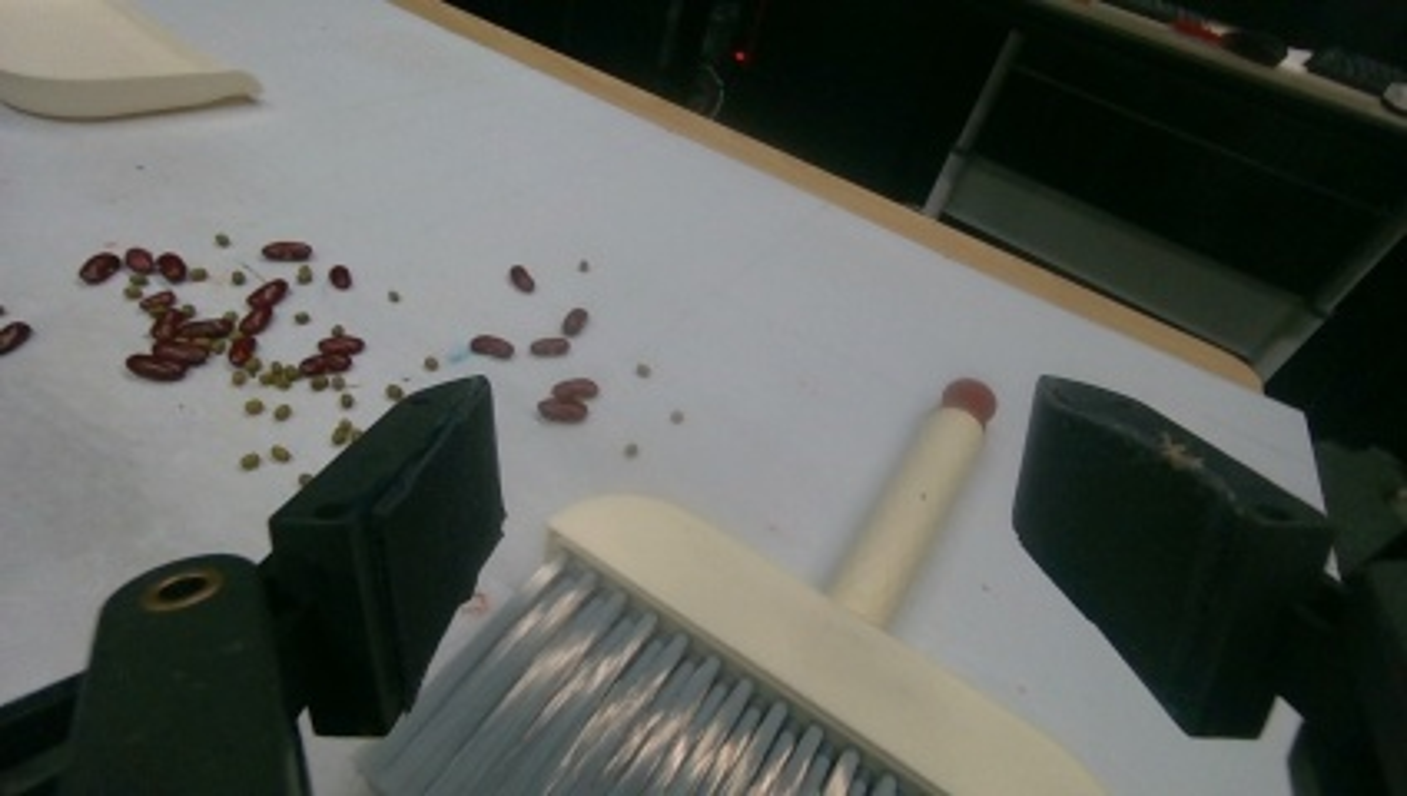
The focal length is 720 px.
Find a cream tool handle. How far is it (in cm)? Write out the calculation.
Location: (887, 555)
Edges: (887, 482), (943, 512)
Apparent span = sqrt((943 - 887)**2 + (512 - 482)**2) = 64 px
Real span ~ 2.2 cm
Depth = focal length * real span / apparent span = 720 * 2.2 / 64 = 24.8 cm
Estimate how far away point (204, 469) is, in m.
0.206
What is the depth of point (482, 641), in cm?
17.9
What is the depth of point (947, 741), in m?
0.182
